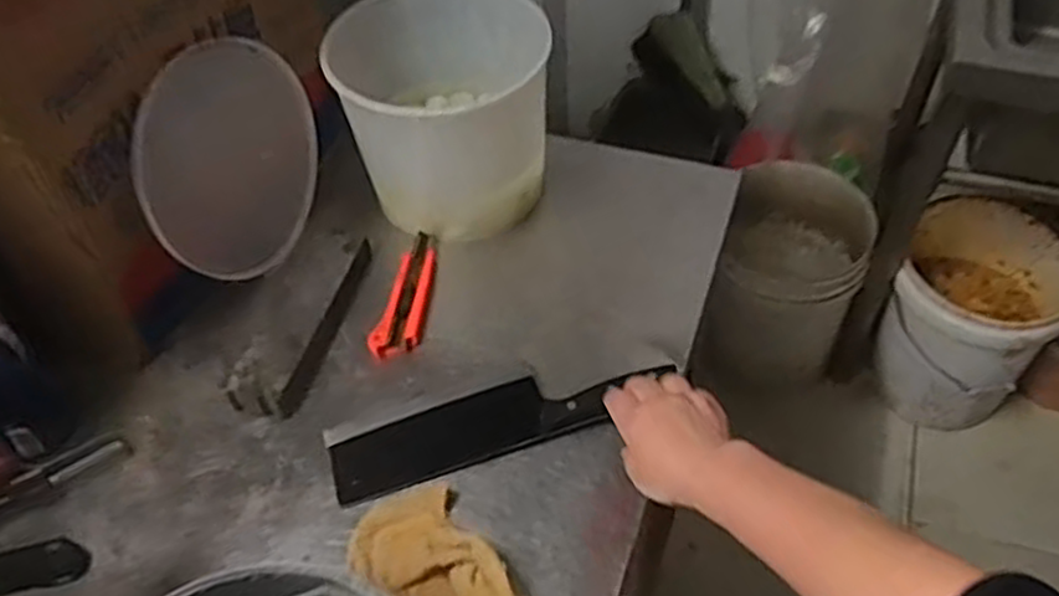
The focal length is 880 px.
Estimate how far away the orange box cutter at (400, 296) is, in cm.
84.2
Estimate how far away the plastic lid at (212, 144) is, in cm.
80.9
